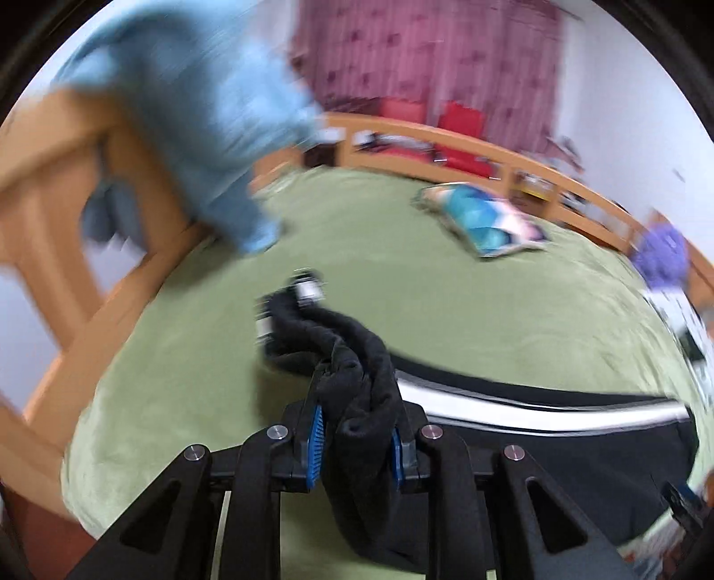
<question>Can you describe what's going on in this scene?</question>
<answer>A gripper is holding up part of a black garment with a white stripe over a bed with a green cover and wooden rails. A light blue cloth hangs over the rail on the left, and a colorful pillow lies farther back. Pink patterned curtains and a white wall are in the background.</answer>
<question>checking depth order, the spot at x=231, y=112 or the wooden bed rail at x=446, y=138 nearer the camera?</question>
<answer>The spot at x=231, y=112.</answer>
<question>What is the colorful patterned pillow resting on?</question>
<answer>The green bed cover</answer>
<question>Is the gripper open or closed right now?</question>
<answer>It is closed on a bunched-up piece of black fabric, with the cloth keeping its fingers apart.</answer>
